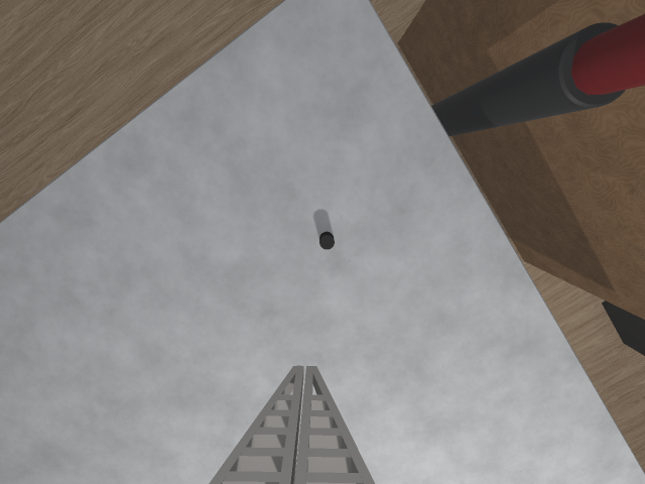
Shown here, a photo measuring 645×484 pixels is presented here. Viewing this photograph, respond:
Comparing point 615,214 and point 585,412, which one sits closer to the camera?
point 585,412

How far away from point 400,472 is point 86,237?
56.7 centimetres

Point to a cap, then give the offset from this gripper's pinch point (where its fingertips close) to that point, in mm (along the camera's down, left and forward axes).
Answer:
(327, 240), offset (-60, -14, 280)

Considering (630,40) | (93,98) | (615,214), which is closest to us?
(630,40)

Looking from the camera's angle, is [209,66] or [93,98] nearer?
[209,66]

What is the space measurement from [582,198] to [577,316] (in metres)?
0.91

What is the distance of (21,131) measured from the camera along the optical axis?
1.31 meters

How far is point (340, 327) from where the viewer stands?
493mm

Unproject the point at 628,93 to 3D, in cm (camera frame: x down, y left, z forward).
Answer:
(-23.5, -48.3, 56.0)

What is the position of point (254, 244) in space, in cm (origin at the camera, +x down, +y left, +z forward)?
(0.3, 8.9, 46.6)

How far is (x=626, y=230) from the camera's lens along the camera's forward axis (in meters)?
0.76

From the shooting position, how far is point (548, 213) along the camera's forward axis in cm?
102.0

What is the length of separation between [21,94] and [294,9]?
55.14 inches

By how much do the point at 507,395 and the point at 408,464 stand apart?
182mm

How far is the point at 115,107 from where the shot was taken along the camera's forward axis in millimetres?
1297

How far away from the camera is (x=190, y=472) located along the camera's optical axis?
54.4cm

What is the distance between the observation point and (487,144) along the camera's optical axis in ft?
3.63

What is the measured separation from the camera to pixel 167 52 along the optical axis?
1.26 metres
